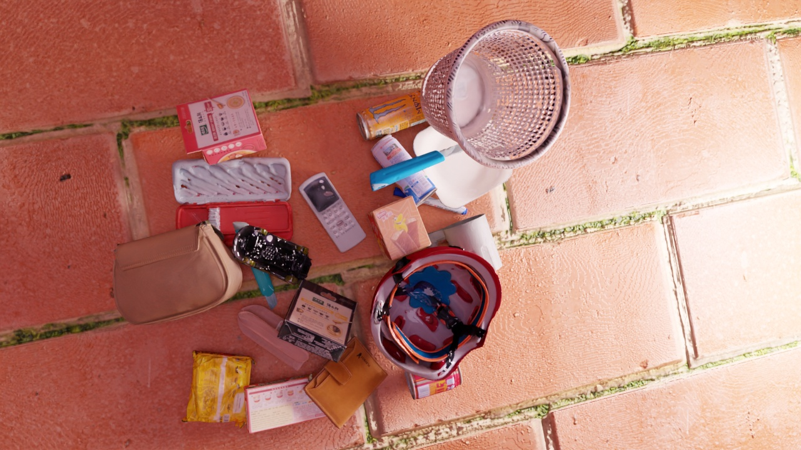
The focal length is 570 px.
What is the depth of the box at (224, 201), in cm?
101.1
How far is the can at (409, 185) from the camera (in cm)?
105.3
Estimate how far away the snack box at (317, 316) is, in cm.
100.8
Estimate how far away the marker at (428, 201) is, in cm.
108.9
